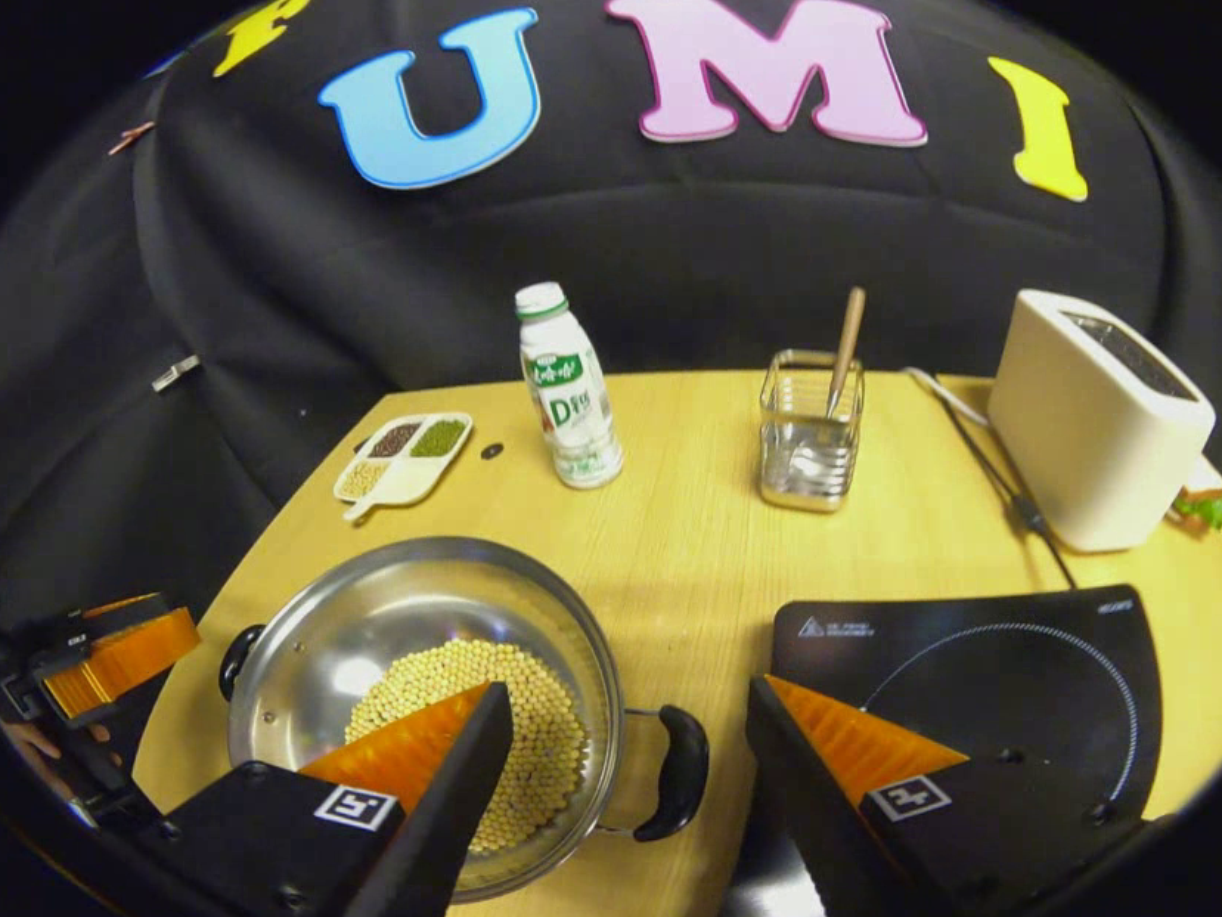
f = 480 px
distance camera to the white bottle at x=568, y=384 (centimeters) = 37.5
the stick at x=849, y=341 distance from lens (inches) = 14.1
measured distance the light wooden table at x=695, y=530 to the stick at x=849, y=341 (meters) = 0.227
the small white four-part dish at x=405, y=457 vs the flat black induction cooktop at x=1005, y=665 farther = small white four-part dish
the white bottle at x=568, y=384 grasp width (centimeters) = 6.2
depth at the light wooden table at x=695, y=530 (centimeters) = 38.5
